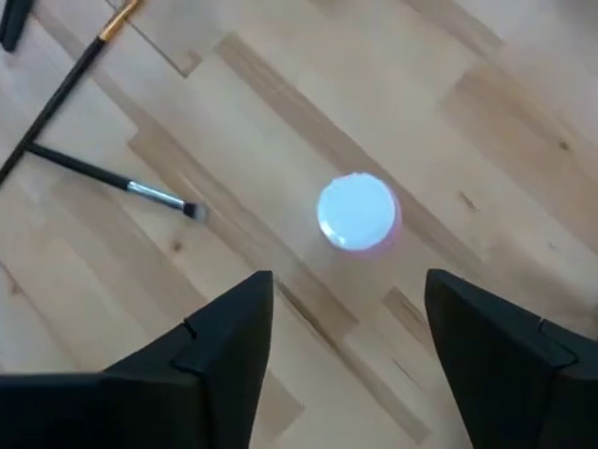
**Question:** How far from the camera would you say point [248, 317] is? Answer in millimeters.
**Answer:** Approx. 78 mm

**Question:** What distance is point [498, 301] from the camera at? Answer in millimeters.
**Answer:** Approx. 83 mm

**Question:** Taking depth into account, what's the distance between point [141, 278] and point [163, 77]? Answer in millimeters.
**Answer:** Approx. 124 mm

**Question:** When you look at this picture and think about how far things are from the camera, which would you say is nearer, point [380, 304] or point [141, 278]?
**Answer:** Point [380, 304]

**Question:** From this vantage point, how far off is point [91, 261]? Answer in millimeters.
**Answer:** Approx. 254 mm

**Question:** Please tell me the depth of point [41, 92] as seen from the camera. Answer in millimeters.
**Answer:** Approx. 277 mm

